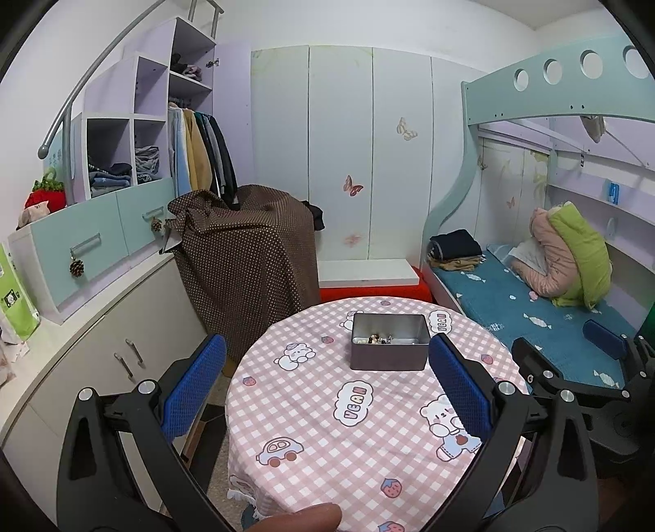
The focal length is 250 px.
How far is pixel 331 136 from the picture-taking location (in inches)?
54.58

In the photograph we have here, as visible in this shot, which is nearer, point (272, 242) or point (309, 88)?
point (272, 242)

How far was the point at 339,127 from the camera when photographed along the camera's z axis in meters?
1.364

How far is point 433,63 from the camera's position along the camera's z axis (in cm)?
114.3

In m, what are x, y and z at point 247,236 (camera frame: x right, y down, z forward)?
(-0.286, -0.095, 0.858)

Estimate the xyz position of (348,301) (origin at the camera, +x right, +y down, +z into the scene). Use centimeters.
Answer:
(5.4, 10.0, 65.5)

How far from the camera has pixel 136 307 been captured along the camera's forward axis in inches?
24.82

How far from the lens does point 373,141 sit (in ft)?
4.579

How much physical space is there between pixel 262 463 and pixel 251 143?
1.528 metres

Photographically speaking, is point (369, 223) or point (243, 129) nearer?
point (243, 129)

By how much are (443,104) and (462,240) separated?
2.929 ft

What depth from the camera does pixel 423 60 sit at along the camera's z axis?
1.143 m

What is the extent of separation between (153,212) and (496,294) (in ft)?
5.489

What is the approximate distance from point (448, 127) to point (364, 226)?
2.914 ft

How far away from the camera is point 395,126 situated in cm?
134.8

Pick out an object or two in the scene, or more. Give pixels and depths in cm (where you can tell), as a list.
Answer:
- red bench (373, 293)
- brown dotted cloth (246, 250): 87.4 cm
- round table (328, 413): 34.6 cm
- teal mattress (545, 311)
- grey metal tin (389, 343)

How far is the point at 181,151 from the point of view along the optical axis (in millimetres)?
906

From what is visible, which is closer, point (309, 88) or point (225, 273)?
point (225, 273)
